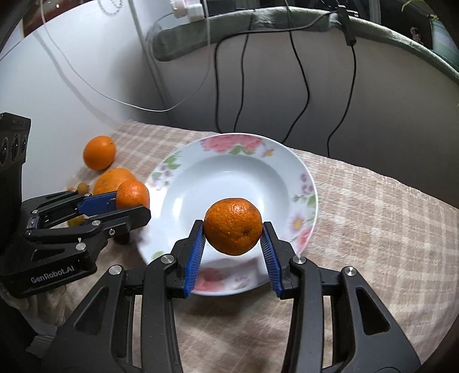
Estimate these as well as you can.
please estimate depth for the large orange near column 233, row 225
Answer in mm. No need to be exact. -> The camera is 100 millimeters from the large orange near column 233, row 225.
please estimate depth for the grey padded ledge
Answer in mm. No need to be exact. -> The camera is 312 millimeters from the grey padded ledge.
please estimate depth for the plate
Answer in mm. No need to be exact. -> The camera is 199 millimeters from the plate.
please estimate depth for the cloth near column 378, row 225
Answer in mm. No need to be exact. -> The camera is 137 millimeters from the cloth near column 378, row 225.
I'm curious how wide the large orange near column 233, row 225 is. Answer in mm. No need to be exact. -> Roughly 37 millimeters.
